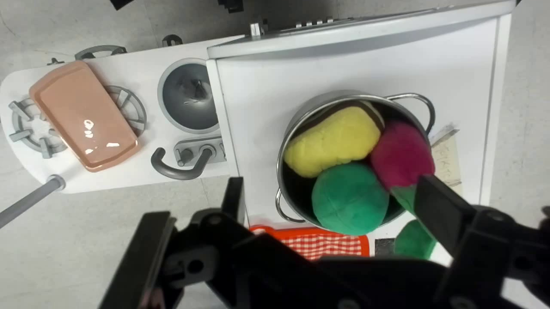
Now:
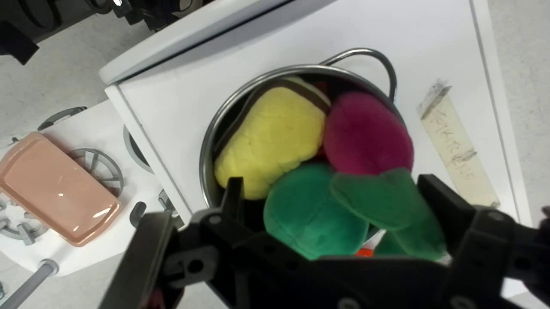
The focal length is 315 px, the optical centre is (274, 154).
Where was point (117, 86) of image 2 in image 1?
[216, 61]
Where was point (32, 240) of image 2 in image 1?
[49, 155]
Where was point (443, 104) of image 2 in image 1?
[449, 141]
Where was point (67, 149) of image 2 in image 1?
[104, 83]
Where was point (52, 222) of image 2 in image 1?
[73, 144]
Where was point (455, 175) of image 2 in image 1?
hidden
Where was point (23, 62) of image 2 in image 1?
[117, 8]
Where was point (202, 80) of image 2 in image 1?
[280, 75]
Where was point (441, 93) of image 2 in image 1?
[450, 133]
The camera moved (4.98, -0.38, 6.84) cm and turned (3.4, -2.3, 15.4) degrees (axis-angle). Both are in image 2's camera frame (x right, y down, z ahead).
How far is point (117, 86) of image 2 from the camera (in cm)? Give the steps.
Same point in image 1: (216, 61)
Lens distortion: small
Without the rotation = (216, 61) rotated by (-3.4, 2.3, -15.4) degrees = (210, 98)
Parallax in x = 210 - 117 = 93 px
Pixels from centre = 210 - 274 = -64 px
Depth = (focal length * move right - pixels from centre * move ahead) / parallax = (315 * 4.98 - (-64) * 6.84) / 93 = (1568.7 - (-437.76)) / 93 = 2006.46 / 93 = 21.6 cm
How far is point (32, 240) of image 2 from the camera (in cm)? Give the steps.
Same point in image 1: (49, 155)
Lens distortion: small
Without the rotation = (49, 155) rotated by (-3.4, 2.3, -15.4) degrees = (76, 230)
Parallax in x = 76 - 32 = 44 px
Pixels from centre = 76 - 274 = -198 px
Depth = (focal length * move right - pixels from centre * move ahead) / parallax = (315 * 4.98 - (-198) * 6.84) / 44 = (1568.7 - (-1354.32)) / 44 = 2923.02 / 44 = 66.4 cm
